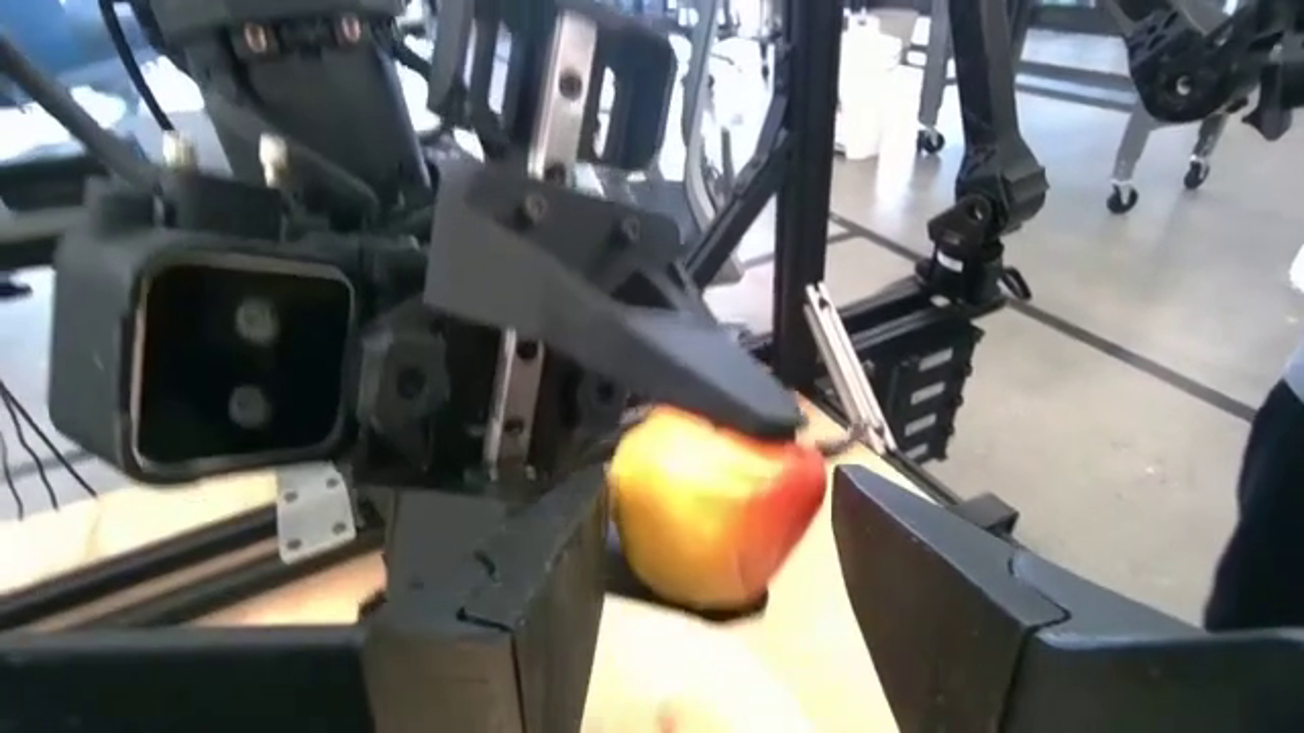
Question: I need the width of the yellow-red fruit at (712,516). Give it in cm.
Answer: 2.8 cm

Question: Estimate how far from the lens the yellow-red fruit at (712,516) is. Give it in cm.
Answer: 8.9 cm

